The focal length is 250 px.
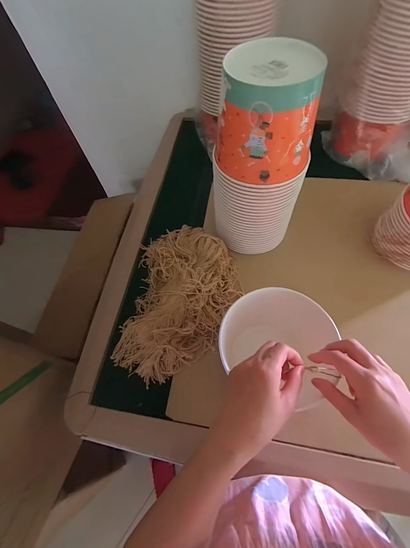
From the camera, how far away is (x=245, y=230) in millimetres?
517

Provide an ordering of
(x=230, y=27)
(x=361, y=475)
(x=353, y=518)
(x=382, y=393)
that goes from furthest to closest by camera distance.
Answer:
(x=230, y=27)
(x=361, y=475)
(x=353, y=518)
(x=382, y=393)

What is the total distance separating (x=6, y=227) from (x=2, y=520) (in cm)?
167.9

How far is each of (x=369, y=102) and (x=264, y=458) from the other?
27.45 inches

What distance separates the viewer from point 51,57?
2.672 feet

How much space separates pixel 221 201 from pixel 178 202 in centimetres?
27.4

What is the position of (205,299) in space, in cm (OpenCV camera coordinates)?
(0.1, 4.8, 48.1)

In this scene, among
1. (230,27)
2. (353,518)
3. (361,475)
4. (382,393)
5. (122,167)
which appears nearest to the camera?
(382,393)

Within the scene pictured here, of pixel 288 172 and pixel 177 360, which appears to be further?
pixel 177 360

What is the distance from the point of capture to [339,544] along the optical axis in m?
0.275

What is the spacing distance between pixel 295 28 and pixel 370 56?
0.913ft

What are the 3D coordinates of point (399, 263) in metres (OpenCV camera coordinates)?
(0.401, -0.021, 0.521)

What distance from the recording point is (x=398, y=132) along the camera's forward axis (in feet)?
2.037

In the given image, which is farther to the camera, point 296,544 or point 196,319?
point 196,319

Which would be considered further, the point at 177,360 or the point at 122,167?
the point at 122,167

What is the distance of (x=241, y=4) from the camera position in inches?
17.57

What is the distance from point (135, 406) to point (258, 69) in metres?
0.548

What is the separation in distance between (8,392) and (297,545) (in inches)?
18.63

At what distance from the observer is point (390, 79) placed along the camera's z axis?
485 mm

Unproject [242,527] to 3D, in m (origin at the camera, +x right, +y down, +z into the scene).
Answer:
(0.043, 0.293, 0.292)

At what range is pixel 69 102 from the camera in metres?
0.908

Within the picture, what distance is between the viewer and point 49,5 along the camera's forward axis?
2.422ft

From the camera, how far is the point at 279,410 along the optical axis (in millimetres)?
259
